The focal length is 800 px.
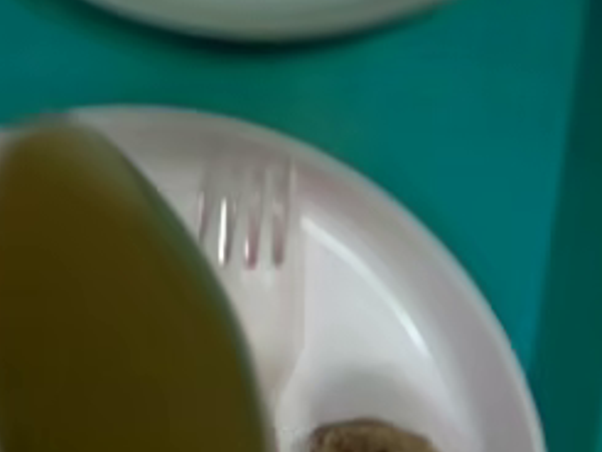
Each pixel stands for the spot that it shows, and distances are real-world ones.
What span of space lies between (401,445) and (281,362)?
3.3cm

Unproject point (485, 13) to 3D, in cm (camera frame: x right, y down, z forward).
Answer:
(4.4, -5.3, 21.7)

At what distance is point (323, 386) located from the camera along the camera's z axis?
0.654 feet

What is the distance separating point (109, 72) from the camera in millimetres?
197

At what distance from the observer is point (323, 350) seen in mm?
200

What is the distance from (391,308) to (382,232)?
2.0 cm

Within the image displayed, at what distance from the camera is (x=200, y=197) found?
0.620ft

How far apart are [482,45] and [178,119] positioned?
83 millimetres

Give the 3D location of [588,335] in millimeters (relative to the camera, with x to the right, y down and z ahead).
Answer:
(65, 26, 207)

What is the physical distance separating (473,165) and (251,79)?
2.33 inches

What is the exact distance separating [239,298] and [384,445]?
4.7 centimetres

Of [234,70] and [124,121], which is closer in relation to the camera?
[124,121]

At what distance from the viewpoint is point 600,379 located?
0.671 feet

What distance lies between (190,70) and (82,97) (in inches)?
1.11

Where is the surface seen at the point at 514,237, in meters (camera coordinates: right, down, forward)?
(0.051, 0.003, 0.216)

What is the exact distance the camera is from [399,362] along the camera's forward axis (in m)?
0.200

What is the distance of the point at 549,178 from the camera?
0.712 feet

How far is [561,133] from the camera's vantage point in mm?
218

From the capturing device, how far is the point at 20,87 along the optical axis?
0.632ft
